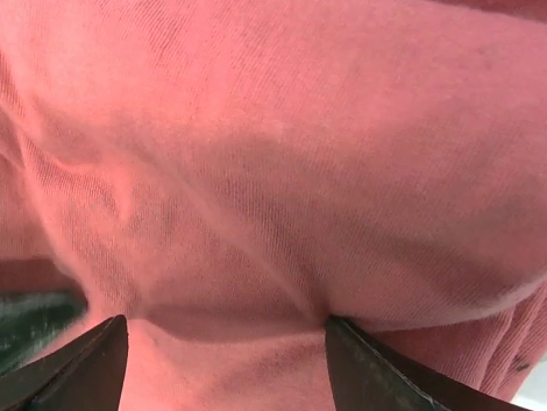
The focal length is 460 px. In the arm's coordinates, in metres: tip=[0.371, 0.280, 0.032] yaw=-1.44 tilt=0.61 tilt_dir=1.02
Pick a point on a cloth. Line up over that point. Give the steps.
Cloth: at (240, 162)
Going straight down, the gripper lands at: (226, 326)
Gap right in the image ~ 0.010 m
Gap up in the image ~ 0.058 m
Image right, in the arm's axes = (cos(yaw), sin(yaw)) = (cos(-1.44), sin(-1.44)) = (0.130, -0.991)
Image up, in the arm's axes = (-sin(yaw), cos(yaw)) = (0.991, 0.130)
Move = gap right * image right + gap up * image up = 0.010 * (0.130, -0.991) + 0.058 * (0.991, 0.130) = (0.059, -0.002) m
Target = tip + move = (0.371, 0.280) + (0.059, -0.002) = (0.430, 0.278) m
Distance to move = sqrt(0.059**2 + (-0.002)**2) = 0.059 m
Lined up to begin with (within 0.02 m)? 0.059 >= 0.02, so no
